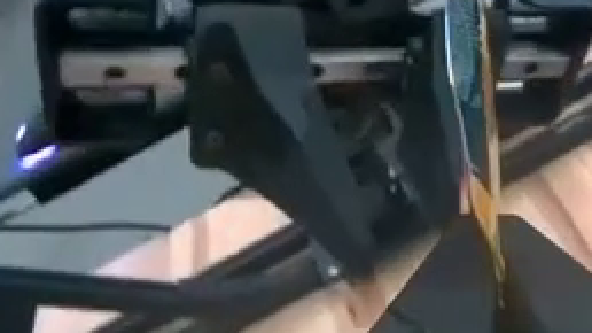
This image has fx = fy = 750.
### distance camera the spot at pixel (391, 40)
Somewhere near 24.9 centimeters.

### What's the length of the vector from the spot at pixel (340, 233) to the spot at pixel (232, 74)?
~5.9 centimeters

### Which has the lower depth value, the spot at pixel (340, 233) or the spot at pixel (134, 237)?
The spot at pixel (340, 233) sits closer.

### Need to know the nearer one: the spot at pixel (232, 74) or the spot at pixel (60, 200).
The spot at pixel (232, 74) sits closer.

### Can you tell how far the spot at pixel (292, 239) is from the camera?
Roughly 66.7 centimeters.

### the depth at the spot at pixel (297, 244)?
Roughly 66.3 centimeters from the viewpoint.

